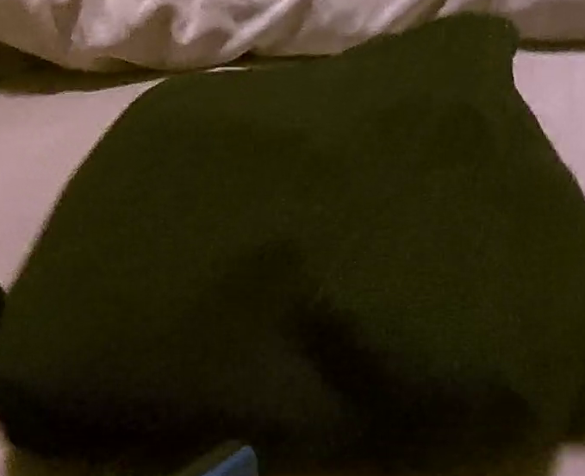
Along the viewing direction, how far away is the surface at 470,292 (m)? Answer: about 0.213 meters
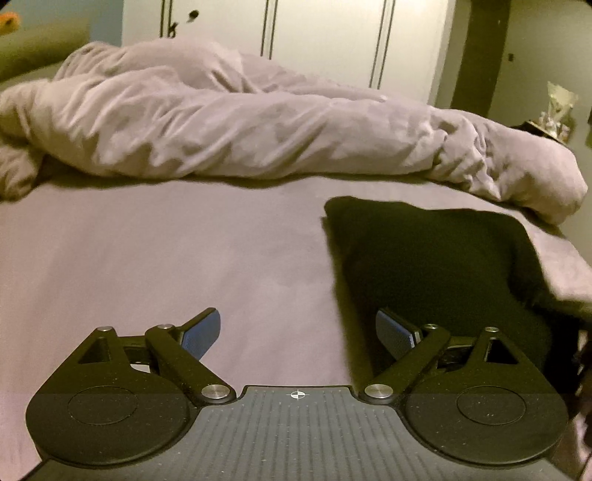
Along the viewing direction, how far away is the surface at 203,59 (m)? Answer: about 0.622 meters
